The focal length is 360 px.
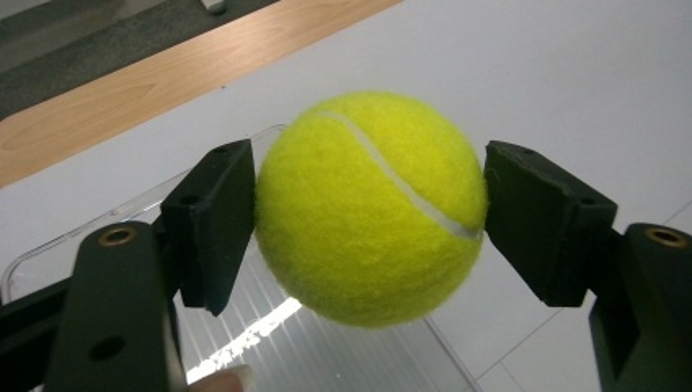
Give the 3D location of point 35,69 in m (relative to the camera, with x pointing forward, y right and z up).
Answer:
(1.247, -1.102, 0.450)

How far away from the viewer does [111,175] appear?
27.6 cm

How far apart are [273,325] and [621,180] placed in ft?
0.91

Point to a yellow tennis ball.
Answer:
(371, 209)

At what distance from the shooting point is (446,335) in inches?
8.70

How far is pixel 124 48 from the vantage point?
50.96 inches

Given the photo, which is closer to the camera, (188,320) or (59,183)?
(188,320)

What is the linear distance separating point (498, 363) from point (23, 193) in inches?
14.21

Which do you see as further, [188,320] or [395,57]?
[395,57]

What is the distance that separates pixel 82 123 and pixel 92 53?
49.67 inches

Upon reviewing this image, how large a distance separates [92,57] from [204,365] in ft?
4.84

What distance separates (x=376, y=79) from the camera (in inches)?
12.46

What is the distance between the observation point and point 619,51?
1.082 feet

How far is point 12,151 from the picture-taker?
12.29 inches

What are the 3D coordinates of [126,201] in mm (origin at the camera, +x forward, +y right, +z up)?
(266, -166, -4)

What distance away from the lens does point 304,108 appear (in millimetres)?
303

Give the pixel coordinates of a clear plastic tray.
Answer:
[327, 360]

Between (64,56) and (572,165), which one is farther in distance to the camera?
(64,56)

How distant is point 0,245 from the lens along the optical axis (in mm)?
251
